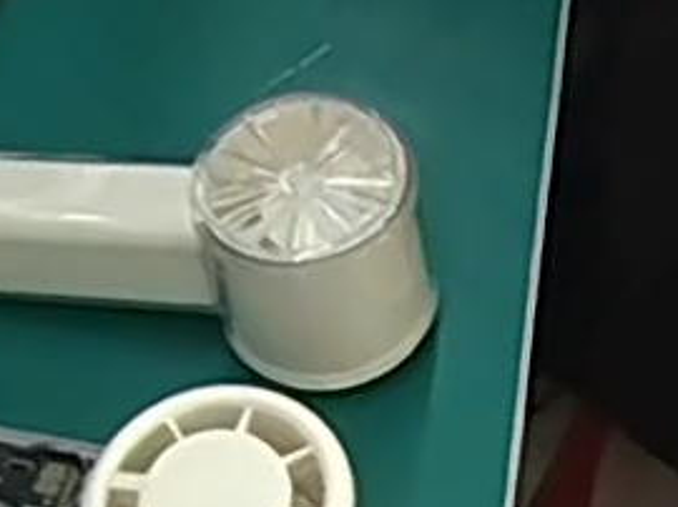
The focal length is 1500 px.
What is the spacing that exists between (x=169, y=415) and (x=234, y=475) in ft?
0.073

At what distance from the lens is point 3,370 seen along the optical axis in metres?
0.411

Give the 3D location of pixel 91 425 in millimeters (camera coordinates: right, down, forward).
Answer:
(-66, 46, 402)

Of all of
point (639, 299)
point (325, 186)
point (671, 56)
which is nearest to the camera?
point (325, 186)

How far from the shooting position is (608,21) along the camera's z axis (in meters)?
0.597

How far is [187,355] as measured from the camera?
0.405 metres

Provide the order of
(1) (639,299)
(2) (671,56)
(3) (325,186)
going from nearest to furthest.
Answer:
(3) (325,186)
(2) (671,56)
(1) (639,299)

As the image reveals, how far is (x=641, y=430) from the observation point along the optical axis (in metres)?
0.708

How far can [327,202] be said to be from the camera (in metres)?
0.373

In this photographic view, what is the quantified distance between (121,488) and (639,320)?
1.236 ft

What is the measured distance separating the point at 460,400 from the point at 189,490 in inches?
4.08

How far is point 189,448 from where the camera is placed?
328 millimetres

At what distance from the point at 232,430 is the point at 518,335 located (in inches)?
4.33

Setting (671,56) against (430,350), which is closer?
(430,350)

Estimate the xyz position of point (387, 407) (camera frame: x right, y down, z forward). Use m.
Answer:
(0.013, 0.041, 0.401)

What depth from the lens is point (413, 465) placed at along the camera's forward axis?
39.1 centimetres

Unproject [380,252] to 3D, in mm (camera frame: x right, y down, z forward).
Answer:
(10, 0, 379)

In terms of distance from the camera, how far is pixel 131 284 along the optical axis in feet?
1.299

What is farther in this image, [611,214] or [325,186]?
[611,214]

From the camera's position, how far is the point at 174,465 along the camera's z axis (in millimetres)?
325

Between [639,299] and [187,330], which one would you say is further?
[639,299]

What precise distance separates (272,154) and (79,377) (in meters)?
0.085

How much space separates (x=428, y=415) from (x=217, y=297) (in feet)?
0.211
